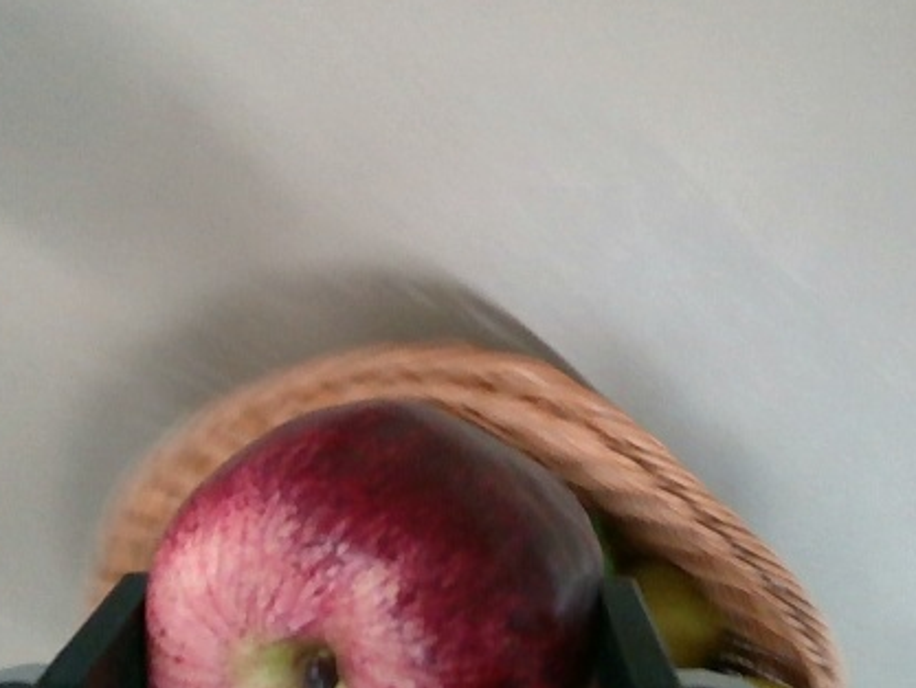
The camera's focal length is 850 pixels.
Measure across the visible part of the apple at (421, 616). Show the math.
Actual size ≈ 6.7 cm
Opposite edges: (148, 616), (591, 616)
Size in pixels = 591 − 148 = 443 px
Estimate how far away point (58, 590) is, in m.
0.379
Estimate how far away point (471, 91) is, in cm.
33.4
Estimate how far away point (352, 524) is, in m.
0.118
